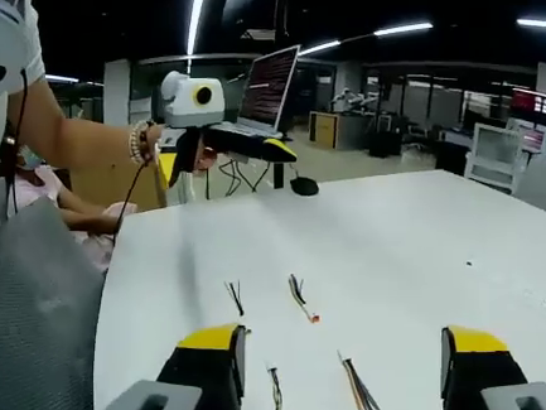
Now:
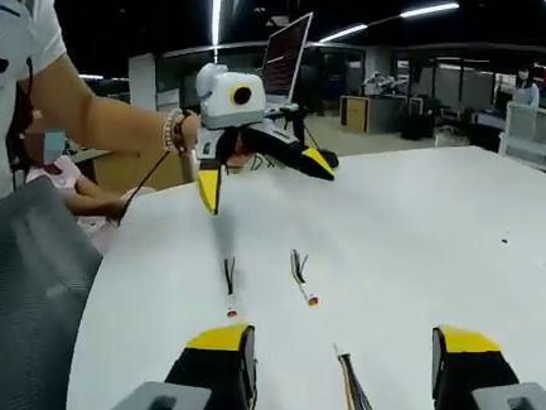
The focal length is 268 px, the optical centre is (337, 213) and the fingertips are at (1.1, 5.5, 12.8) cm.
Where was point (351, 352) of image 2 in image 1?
[352, 357]
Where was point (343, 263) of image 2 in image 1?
[335, 284]
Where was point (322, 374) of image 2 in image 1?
[327, 377]
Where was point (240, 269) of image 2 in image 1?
[244, 291]
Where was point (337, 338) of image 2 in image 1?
[340, 346]
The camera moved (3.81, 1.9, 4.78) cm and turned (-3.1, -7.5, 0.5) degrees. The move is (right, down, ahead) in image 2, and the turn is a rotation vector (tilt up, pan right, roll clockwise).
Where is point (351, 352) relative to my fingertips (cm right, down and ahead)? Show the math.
In image 1: (352, 357)
Lens distortion: large, but it mostly cancels out here
Without the rotation = (352, 357) rotated by (3.1, 7.5, -0.5) degrees = (388, 341)
Shift in x = 388 - 351 = 37 px
Pixels from centre = 388 - 337 = 51 px
Depth = (focal length * move right - pixels from centre * move ahead) / shift = (268 * 3.81 - 51 * 4.78) / 37 = (1021.08 - 243.78) / 37 = 777.3 / 37 = 21.0 cm
Right of the camera: about 1.2 cm
Down from the camera: about 12.1 cm
Offset = (right, down, depth) - fingertips = (1.2, 12.1, 21.0) - (1.1, 5.5, 12.8) = (0.1, 6.6, 8.2) cm
If I closed now, would that point be between the fingertips? no
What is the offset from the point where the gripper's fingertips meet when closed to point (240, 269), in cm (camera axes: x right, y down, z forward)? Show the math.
In image 1: (244, 291)
Lens distortion: small
Without the rotation = (244, 291) rotated by (3.1, 7.5, -0.5) degrees = (283, 274)
Shift in x = 283 - 240 = 43 px
Pixels from centre = 283 - 337 = -54 px
Depth = (focal length * move right - pixels from centre * move ahead) / shift = (268 * 3.81 - (-54) * 4.78) / 43 = (1021.08 - (-258.12)) / 43 = 1279.2 / 43 = 29.7 cm
Right of the camera: about -11.5 cm
Down from the camera: about 6.6 cm
Offset = (right, down, depth) - fingertips = (-11.5, 6.6, 29.7) - (1.1, 5.5, 12.8) = (-12.6, 1.1, 16.9) cm
If I closed now, would that point be between the fingertips? no
